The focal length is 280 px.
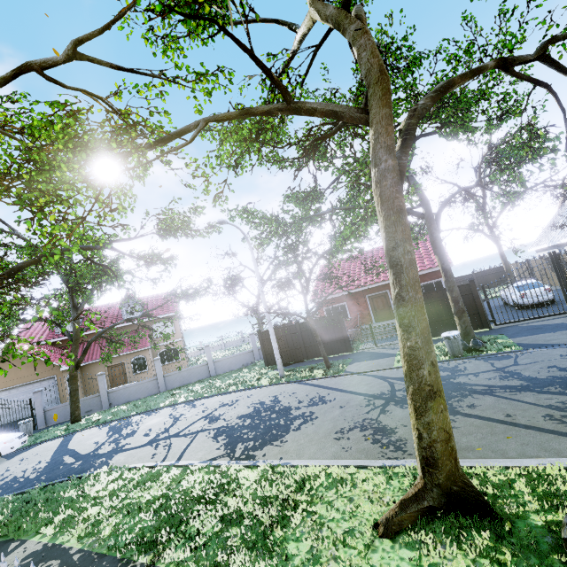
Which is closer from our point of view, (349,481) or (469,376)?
(349,481)

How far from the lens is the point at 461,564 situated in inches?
126

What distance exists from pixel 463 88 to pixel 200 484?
635 inches

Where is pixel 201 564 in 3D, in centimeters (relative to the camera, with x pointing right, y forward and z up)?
(-119, 412, -409)

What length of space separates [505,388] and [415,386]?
5290 millimetres

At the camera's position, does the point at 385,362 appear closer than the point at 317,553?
No

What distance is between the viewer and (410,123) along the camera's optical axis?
504 centimetres

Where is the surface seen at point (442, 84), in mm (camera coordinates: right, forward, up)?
(2965, 5285, 3708)

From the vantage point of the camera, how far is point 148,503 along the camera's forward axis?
6227 millimetres

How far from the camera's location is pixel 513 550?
3248mm

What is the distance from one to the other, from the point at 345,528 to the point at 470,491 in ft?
6.07

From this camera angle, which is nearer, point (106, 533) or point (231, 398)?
point (106, 533)

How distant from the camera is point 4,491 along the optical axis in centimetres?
939

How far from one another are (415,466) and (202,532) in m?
3.91

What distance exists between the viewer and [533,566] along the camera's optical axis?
119 inches

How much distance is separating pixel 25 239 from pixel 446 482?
73.9ft

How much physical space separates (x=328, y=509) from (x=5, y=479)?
12.9m

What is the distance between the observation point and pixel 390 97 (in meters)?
4.82

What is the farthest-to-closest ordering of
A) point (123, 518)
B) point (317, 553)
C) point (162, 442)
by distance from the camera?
point (162, 442) > point (123, 518) > point (317, 553)

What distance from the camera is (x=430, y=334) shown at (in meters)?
4.25

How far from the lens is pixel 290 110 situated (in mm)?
6152

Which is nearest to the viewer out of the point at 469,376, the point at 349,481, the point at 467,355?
the point at 349,481

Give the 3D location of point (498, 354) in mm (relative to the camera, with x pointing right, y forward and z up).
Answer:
(7916, 10445, -2628)
